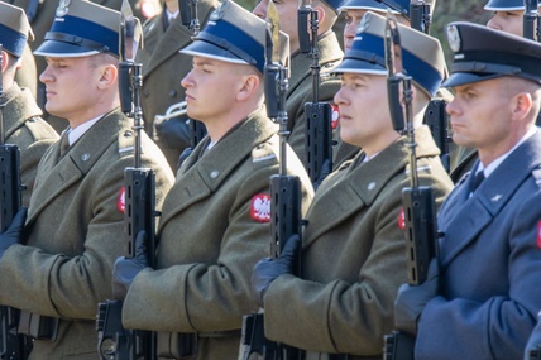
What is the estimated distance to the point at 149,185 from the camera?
13003 mm

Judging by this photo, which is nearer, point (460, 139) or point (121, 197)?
point (460, 139)

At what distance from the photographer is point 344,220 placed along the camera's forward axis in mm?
11833

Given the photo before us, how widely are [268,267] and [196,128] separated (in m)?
5.81

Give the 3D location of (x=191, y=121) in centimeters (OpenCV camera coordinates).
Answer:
(-39, -29, 1828)

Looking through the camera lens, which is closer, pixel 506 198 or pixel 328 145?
pixel 506 198

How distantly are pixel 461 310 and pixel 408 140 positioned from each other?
92 cm

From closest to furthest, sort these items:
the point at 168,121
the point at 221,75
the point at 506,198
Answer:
the point at 506,198 < the point at 221,75 < the point at 168,121

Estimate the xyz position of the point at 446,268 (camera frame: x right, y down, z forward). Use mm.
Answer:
(531, 267, 11110)

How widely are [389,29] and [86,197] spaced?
2.27 metres

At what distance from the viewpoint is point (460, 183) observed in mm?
11394

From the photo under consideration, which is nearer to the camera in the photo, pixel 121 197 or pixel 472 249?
pixel 472 249

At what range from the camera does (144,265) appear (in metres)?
12.9

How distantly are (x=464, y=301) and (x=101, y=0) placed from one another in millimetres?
14119

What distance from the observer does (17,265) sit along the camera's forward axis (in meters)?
13.4

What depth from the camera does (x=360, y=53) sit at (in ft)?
40.3

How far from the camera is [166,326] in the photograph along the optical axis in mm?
12540

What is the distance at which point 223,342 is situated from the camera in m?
12.8

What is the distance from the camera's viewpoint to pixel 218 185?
501 inches

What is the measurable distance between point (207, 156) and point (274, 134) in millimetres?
274

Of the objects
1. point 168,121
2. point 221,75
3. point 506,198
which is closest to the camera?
point 506,198

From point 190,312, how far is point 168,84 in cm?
959

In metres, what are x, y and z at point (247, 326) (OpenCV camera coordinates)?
(-0.08, 0.48, 12.04)
